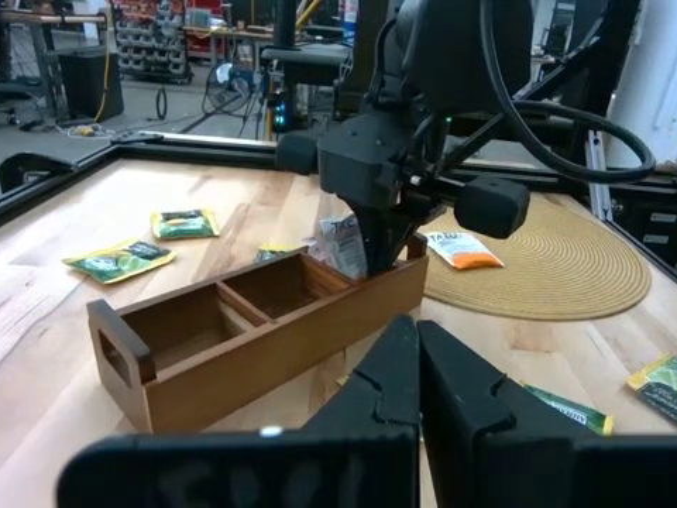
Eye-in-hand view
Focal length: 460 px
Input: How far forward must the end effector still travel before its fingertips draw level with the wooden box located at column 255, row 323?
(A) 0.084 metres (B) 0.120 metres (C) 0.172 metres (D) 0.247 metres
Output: (C) 0.172 metres
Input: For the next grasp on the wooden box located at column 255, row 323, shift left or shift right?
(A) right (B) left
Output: (B) left
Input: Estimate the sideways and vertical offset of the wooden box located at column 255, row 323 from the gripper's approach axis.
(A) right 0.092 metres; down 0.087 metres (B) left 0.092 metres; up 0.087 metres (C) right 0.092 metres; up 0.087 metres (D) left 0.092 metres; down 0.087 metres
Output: (D) left 0.092 metres; down 0.087 metres
